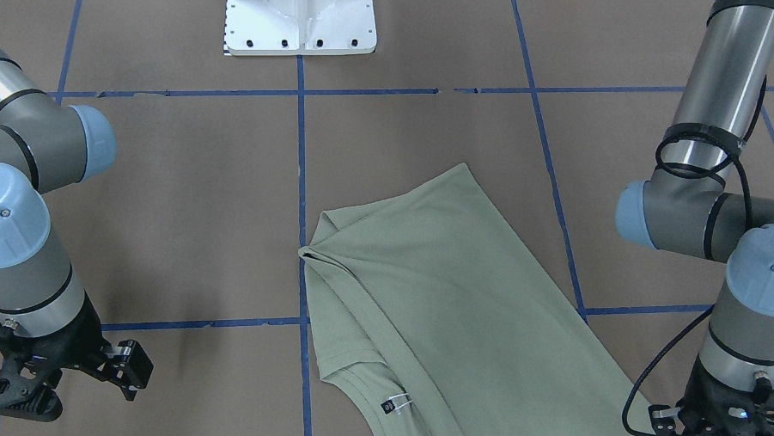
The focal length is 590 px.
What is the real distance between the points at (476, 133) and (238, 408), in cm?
57.0
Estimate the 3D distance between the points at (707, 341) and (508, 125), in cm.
51.7
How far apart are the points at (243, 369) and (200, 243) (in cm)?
20.1
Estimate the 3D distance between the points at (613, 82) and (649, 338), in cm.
46.0
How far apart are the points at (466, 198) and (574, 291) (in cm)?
21.1
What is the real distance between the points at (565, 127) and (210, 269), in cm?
63.1
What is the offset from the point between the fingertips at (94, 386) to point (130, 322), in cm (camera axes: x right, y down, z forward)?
-0.7, -5.6, 13.4
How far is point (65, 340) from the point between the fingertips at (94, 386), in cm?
15.9
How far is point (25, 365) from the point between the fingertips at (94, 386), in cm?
17.3
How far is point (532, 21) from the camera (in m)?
1.088
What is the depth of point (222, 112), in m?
0.975
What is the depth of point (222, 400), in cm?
78.3
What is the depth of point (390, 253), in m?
0.871
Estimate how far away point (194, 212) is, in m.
0.895
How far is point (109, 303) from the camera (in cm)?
83.4
